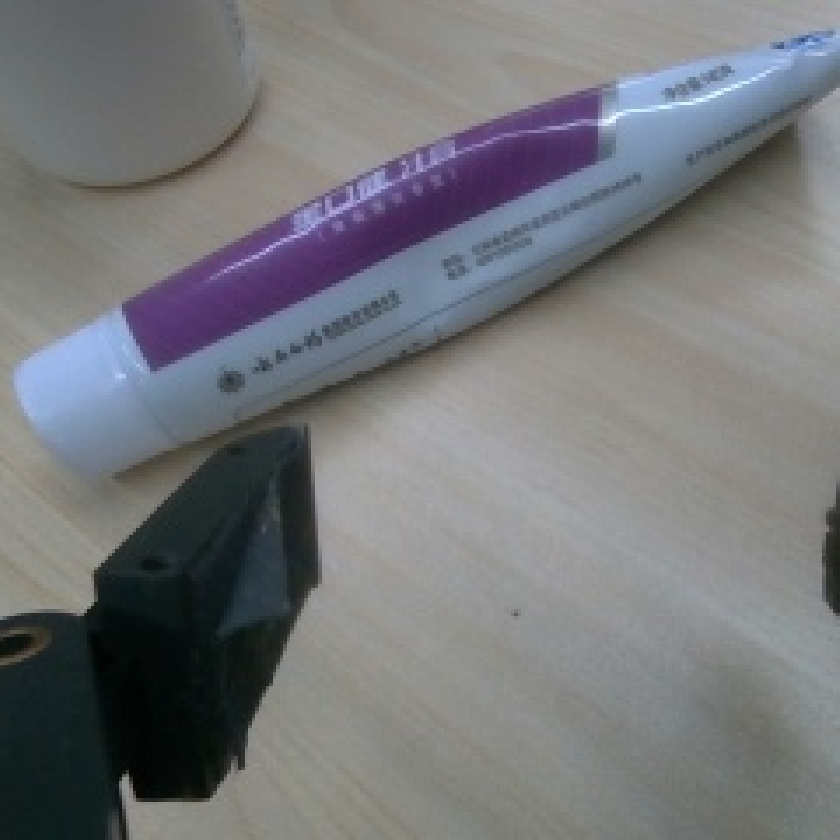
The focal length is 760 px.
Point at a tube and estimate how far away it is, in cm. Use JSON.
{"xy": [418, 250], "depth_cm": 15.2}
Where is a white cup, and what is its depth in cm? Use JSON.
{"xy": [113, 78], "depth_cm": 18.0}
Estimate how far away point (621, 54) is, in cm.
22.0
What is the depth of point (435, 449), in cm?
15.6
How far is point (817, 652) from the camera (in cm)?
12.9
